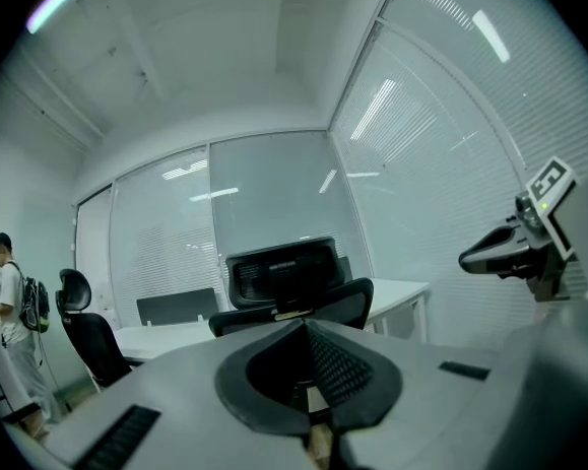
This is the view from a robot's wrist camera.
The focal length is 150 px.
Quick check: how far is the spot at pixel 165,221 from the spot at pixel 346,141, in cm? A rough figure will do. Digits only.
181
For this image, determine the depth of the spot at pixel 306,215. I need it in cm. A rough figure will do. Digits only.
131
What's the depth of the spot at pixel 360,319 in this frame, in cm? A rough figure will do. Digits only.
44
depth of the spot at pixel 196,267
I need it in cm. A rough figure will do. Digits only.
112
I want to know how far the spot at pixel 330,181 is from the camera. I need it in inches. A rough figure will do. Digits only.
56
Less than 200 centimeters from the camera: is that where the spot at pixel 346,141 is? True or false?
True.
